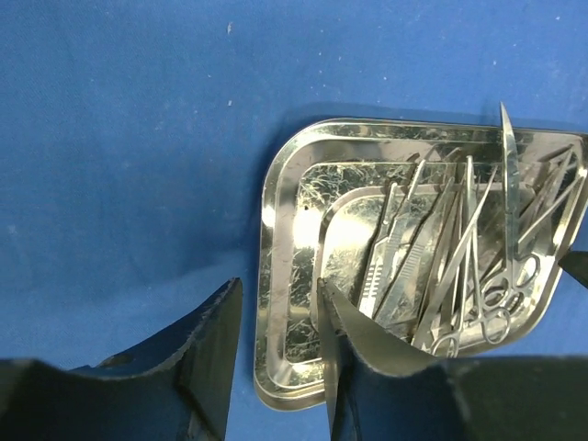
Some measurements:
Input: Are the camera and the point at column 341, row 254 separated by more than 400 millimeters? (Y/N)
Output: N
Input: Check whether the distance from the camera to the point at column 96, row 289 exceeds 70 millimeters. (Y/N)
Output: Y
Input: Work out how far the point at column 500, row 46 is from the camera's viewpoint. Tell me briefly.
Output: Close to 185 millimeters.
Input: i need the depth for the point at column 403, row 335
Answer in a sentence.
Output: The point at column 403, row 335 sits about 237 millimeters away.
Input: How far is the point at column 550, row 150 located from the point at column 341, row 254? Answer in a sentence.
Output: The distance is about 159 millimeters.
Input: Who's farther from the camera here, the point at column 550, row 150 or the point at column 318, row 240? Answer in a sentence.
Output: The farther one is the point at column 550, row 150.
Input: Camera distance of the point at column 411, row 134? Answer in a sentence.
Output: The depth is 180 millimeters.
